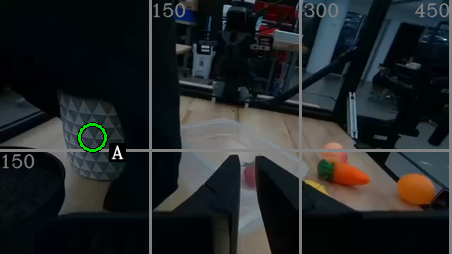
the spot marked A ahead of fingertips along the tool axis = 18.0 centimetres
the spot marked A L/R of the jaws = Left
